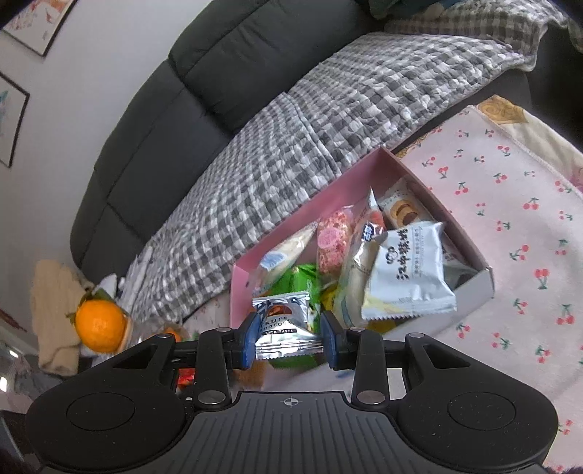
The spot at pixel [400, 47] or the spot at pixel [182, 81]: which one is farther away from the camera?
The spot at pixel [182, 81].
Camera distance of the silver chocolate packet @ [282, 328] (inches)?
Around 5.2 inches.
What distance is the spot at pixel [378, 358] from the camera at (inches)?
Around 3.0 inches.
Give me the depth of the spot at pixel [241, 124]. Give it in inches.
Around 29.0 inches.
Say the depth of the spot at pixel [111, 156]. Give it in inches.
Around 34.4 inches.
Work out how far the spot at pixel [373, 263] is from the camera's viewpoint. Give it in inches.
Around 7.6 inches.
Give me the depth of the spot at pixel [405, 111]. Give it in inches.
Around 11.0 inches.
